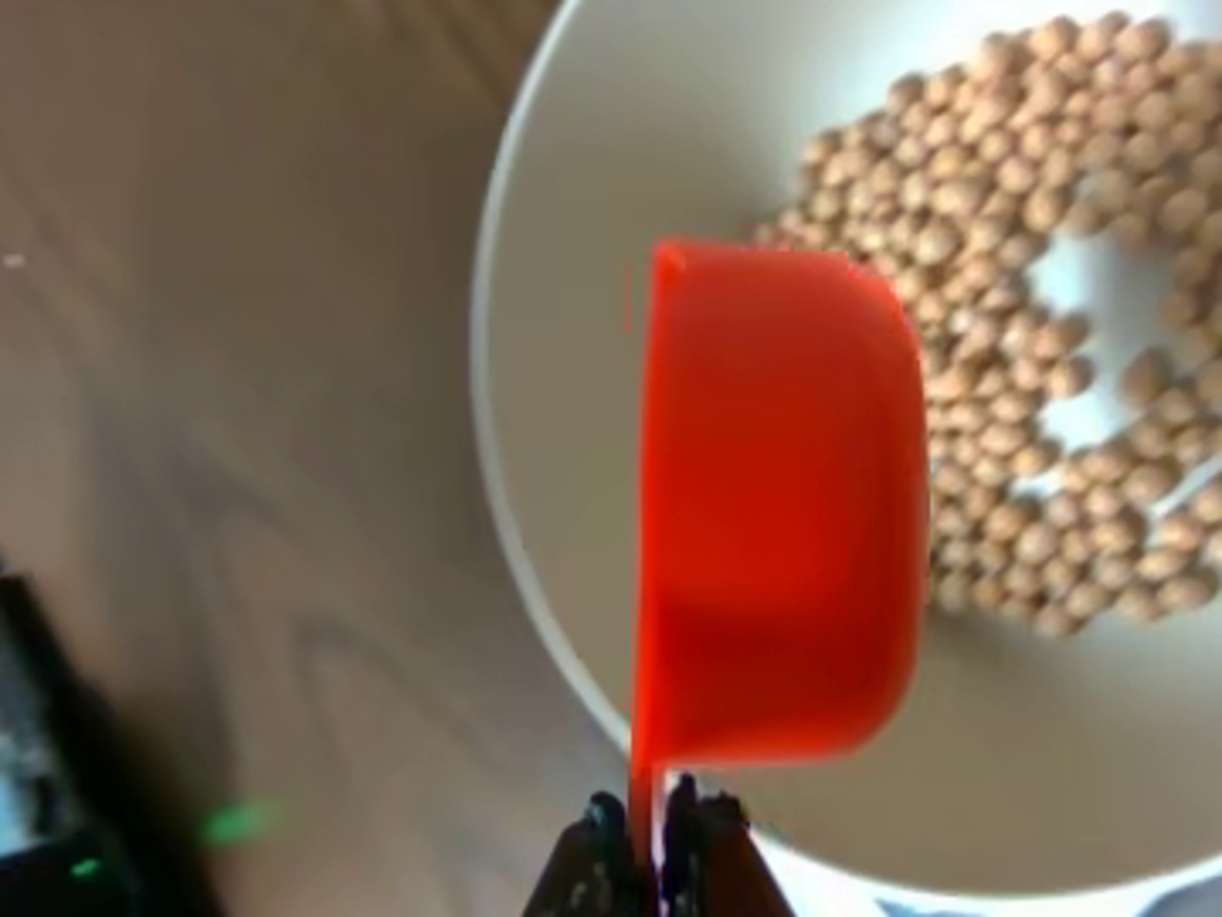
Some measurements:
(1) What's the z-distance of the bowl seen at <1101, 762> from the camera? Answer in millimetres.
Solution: 170 mm.
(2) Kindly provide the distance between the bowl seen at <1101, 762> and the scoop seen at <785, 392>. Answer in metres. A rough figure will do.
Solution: 0.11 m.
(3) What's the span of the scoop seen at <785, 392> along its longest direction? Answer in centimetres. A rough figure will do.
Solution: 5 cm.
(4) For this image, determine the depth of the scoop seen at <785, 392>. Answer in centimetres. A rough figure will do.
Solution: 10 cm.
